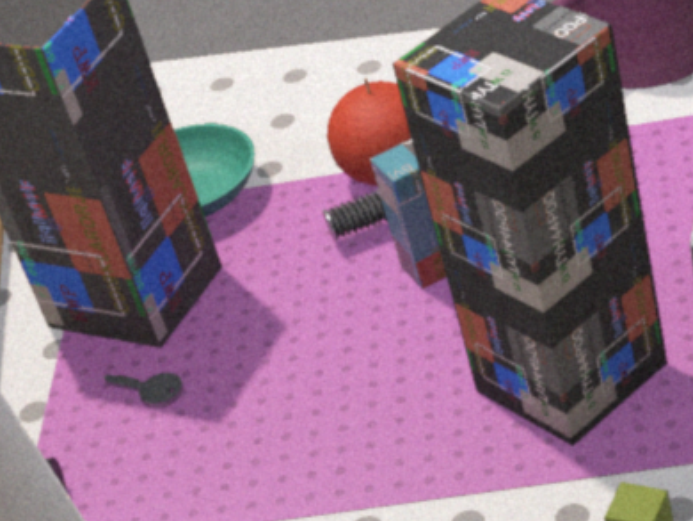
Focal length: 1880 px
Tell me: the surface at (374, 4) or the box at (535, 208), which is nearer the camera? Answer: The box at (535, 208).
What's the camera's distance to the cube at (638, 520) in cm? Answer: 82.4 centimeters.
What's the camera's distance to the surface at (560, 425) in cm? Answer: 89.5 centimeters.
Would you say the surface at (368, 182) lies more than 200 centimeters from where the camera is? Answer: No.
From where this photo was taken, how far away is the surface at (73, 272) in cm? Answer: 101.7 centimeters.
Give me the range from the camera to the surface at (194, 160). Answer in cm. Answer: 114.8 centimeters.
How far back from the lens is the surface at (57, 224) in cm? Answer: 99.5 centimeters.
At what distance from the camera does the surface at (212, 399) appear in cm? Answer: 98.6 centimeters.
